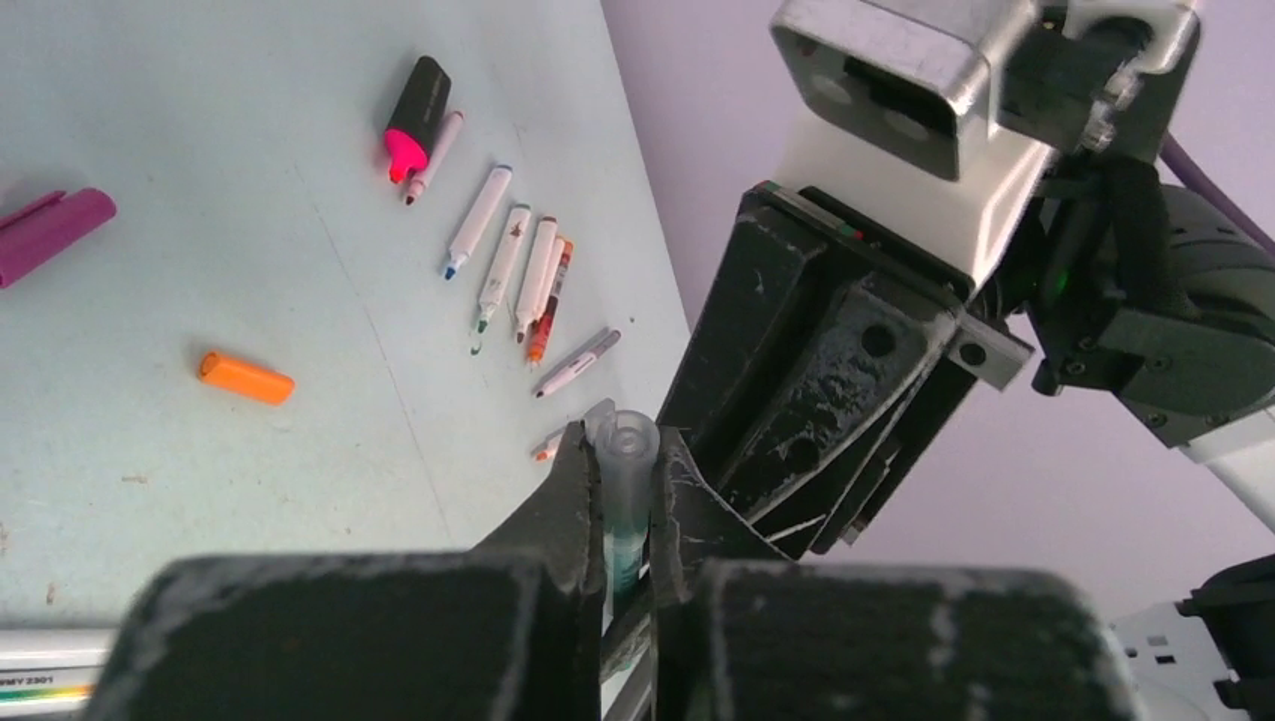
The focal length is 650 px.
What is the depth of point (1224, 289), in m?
0.185
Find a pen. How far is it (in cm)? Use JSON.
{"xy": [466, 239], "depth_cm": 37.7}
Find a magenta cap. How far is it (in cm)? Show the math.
Pixel: (59, 218)
Edges: (30, 205), (60, 250)
Size in the image = sqrt((60 - 30)**2 + (250 - 205)**2) = 54 px
True size ~ 1.6 cm
Distance from the camera = focal length * true size / size in the image = 650 * 1.6 / 54 = 19.3 cm
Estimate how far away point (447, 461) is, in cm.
33.6
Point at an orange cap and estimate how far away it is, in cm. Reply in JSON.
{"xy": [268, 386], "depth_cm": 24.6}
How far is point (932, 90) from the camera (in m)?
0.108
